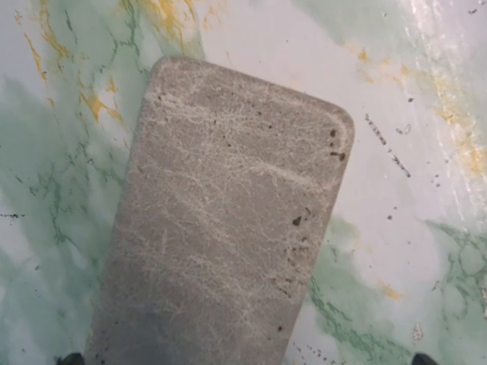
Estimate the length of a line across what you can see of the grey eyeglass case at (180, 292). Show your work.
Real size: about 6.5 cm
Edges: (104, 273), (295, 323)
Apparent size = sqrt((295 - 104)^2 + (323 - 273)^2) = 197 px
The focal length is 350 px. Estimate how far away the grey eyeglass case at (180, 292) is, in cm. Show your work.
Depth = focal length * real size / apparent size = 350 * 6.5 / 197 = 11.5 cm
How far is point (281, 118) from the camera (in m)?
0.103
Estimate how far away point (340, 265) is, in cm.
14.3
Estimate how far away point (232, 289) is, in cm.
11.2
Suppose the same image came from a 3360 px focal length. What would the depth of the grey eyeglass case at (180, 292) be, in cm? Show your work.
Depth = focal length * real size / apparent size = 3360 * 6.5 / 197 = 110.9 cm
